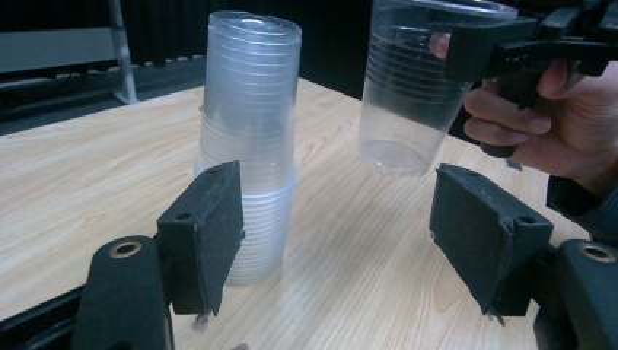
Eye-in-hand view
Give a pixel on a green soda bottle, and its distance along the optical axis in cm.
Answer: not in frame
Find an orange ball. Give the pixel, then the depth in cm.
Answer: not in this picture
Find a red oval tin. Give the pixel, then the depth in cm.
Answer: no red oval tin visible
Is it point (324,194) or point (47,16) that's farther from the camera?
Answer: point (47,16)
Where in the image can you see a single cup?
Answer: (416,88)
